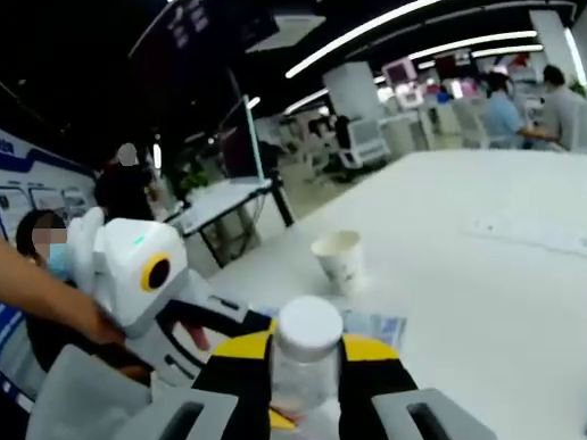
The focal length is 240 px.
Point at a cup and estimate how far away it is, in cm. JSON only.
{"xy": [337, 262], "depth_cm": 31.9}
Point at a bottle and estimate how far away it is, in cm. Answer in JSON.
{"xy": [304, 355], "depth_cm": 9.6}
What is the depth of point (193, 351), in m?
0.34
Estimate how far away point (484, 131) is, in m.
1.42
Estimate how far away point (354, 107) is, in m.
5.08
